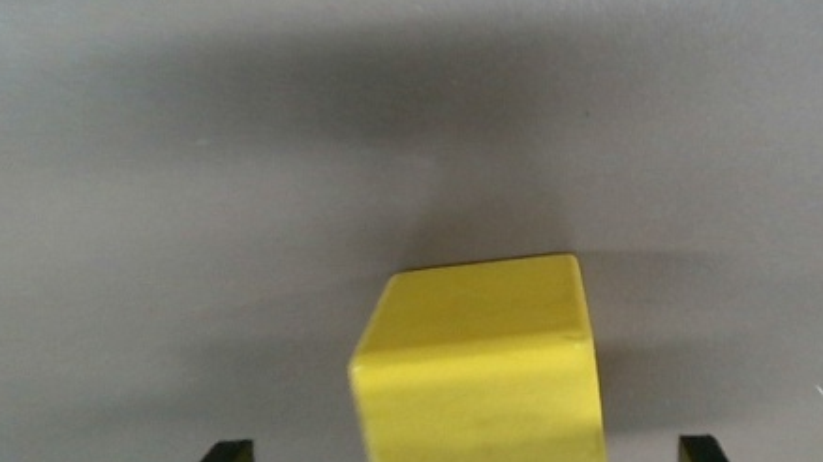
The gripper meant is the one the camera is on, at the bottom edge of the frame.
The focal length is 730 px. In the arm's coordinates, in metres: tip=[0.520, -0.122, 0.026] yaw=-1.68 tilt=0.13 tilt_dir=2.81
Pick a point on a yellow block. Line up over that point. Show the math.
Yellow block: pixel (485, 402)
Spot straight below the gripper: (468, 451)
Error right in the image ≈ 0.005 m
Error up in the image ≈ 0.019 m
Image right, in the arm's axes = (cos(yaw), sin(yaw)) = (cos(-1.68), sin(-1.68)) = (-0.109, -0.994)
Image up, in the arm's axes = (-sin(yaw), cos(yaw)) = (0.994, -0.109)
Move = error right * image right + error up * image up = 0.005 * (-0.109, -0.994) + 0.019 * (0.994, -0.109) = (0.018, -0.007) m
Goal = tip + move = (0.520, -0.122) + (0.018, -0.007) = (0.538, -0.129) m
Distance to move = sqrt(0.018^2 + (-0.007)^2) = 0.019 m
Lined up before the move (within 0.02 m)? 0.019 < 0.02, so yes
